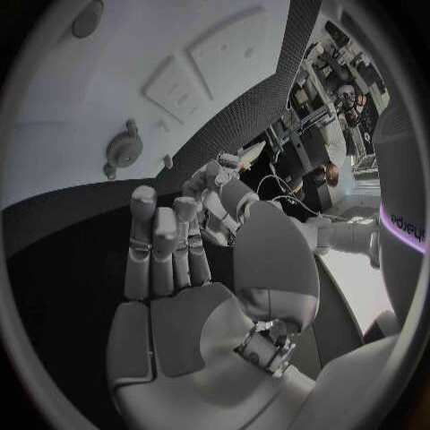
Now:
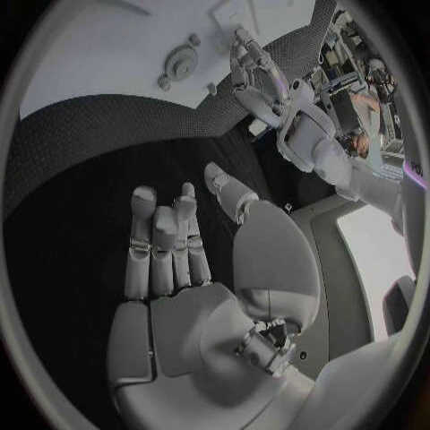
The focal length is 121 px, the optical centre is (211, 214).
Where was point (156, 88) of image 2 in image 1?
[105, 174]
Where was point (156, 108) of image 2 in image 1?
[111, 187]
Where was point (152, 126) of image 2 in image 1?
[111, 200]
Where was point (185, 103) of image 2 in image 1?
[142, 176]
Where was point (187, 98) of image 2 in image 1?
[143, 172]
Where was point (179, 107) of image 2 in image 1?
[136, 180]
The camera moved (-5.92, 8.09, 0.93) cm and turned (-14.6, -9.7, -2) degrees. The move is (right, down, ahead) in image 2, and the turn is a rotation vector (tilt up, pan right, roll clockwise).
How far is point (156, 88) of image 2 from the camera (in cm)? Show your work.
Same point in image 1: (105, 174)
Lens distortion: too large to triangulate
Depth ≈ 16.6 cm
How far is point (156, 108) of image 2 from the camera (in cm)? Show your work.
Same point in image 1: (111, 187)
Lens distortion: too large to triangulate
Depth ≈ 22.1 cm
